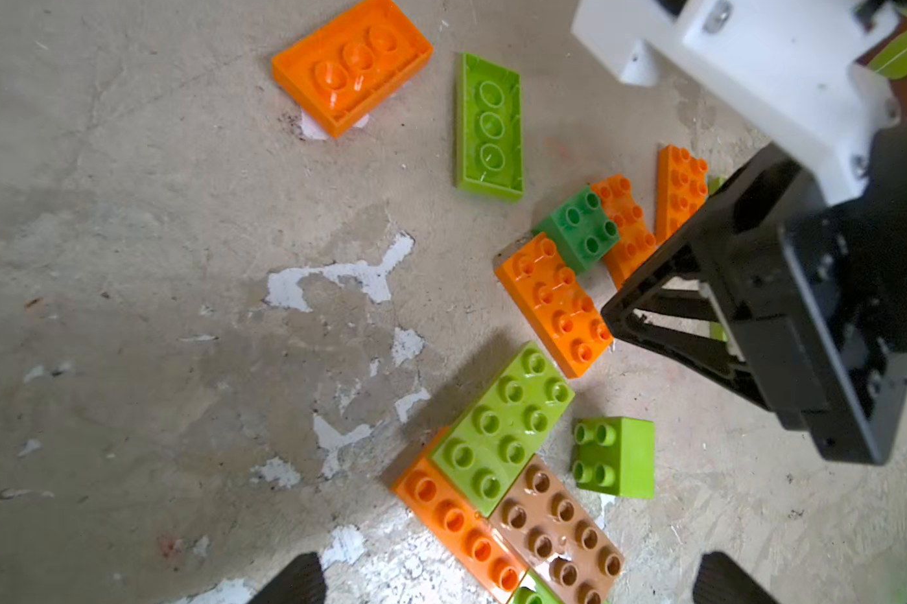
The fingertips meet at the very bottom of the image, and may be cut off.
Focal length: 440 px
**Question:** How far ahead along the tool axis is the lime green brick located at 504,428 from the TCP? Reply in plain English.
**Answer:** The lime green brick located at 504,428: 80 millimetres.

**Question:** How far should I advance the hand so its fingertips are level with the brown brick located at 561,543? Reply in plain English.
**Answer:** About 62 millimetres, forward only.

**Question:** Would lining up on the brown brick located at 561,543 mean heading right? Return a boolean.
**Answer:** True

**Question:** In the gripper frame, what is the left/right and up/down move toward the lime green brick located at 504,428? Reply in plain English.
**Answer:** Move 5 millimetres left and 25 millimetres down.

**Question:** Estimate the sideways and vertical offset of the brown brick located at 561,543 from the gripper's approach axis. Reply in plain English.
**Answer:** You'd move 19 millimetres right and 67 millimetres down.

